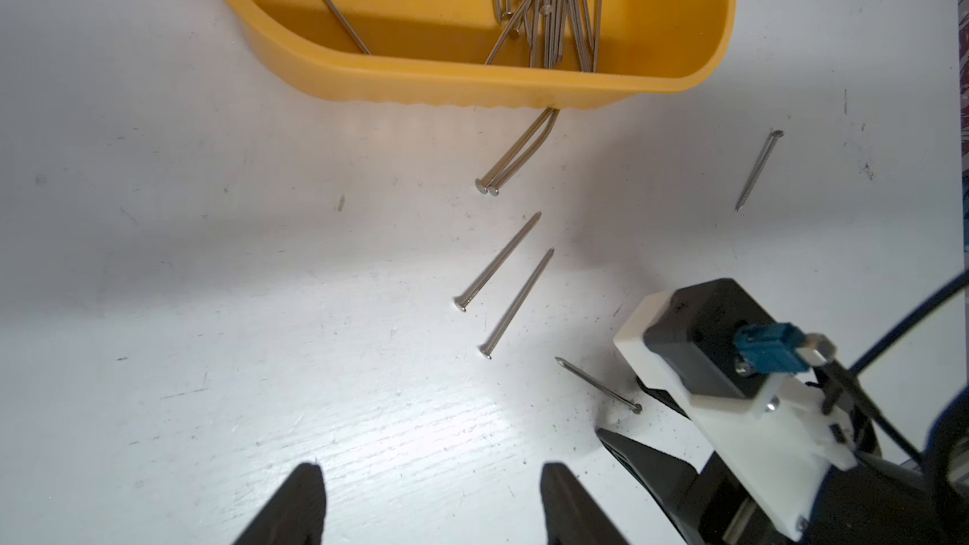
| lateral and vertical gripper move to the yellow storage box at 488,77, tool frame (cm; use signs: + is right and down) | (2, -8) |
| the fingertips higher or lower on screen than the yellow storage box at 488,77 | lower |
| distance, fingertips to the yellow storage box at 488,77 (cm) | 13 |
